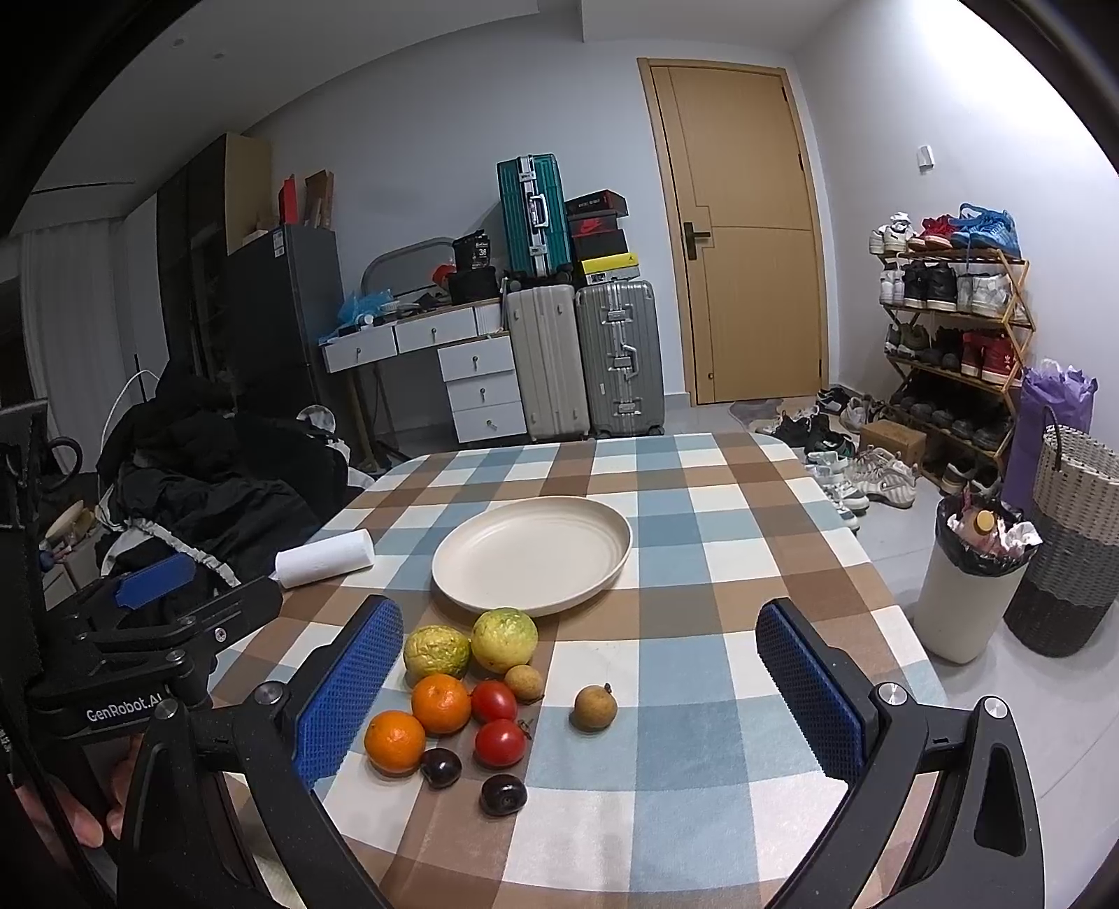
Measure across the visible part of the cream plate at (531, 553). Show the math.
Actual size: about 19.7 cm
Opposite edges: (433, 556), (628, 556)
Size in the image = 628 - 433 = 195 px
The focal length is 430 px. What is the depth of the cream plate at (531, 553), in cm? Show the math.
Distance from the camera = focal length * actual size / size in the image = 430 * 19.7 / 195 = 43.4 cm
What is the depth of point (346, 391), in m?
2.228
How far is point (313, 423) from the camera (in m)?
1.147
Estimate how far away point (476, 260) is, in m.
1.808
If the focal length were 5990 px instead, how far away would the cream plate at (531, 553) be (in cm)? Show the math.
Distance from the camera = focal length * actual size / size in the image = 5990 * 19.7 / 195 = 605.1 cm
